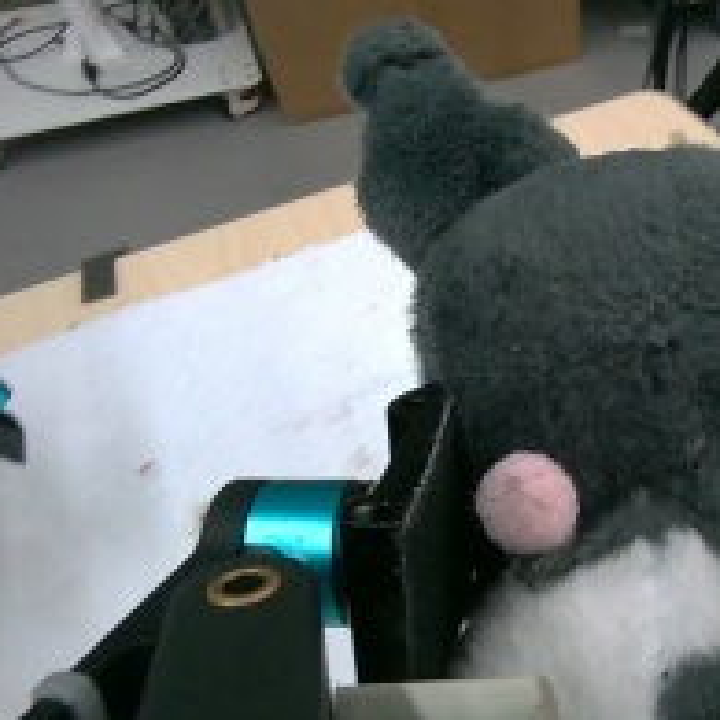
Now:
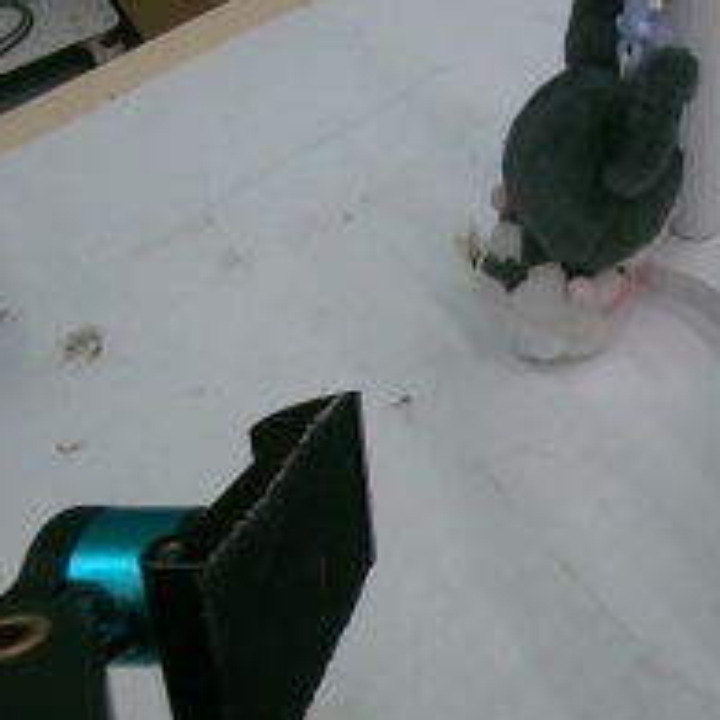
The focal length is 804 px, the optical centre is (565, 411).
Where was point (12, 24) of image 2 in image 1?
[165, 64]
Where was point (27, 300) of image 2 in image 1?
[171, 457]
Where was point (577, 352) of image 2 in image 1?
hidden
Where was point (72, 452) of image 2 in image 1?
hidden
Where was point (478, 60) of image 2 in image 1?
hidden
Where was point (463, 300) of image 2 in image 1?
hidden
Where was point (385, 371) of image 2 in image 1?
hidden
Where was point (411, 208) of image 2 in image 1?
hidden
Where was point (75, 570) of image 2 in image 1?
on the gripper
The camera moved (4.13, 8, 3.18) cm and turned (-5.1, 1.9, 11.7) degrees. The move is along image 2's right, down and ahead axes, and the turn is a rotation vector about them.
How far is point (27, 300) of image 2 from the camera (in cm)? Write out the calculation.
Same point in image 1: (171, 457)
Lens distortion: small
Without the rotation = (171, 457) rotated by (5.1, -1.9, -11.7) degrees = (150, 469)
Shift in y = 469 - 300 = 169 px
Pixels from centre = 469 - 411 = 58 px
Depth = (focal length * move down - pixels from centre * move ahead) / shift = (804 * 8 - 58 * 3.18) / 169 = (6432 - 184.44) / 169 = 6247.56 / 169 = 37.0 cm
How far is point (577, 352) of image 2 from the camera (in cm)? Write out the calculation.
Same point in image 1: hidden, so can't triangulate
Depth ≈ 29.6 cm
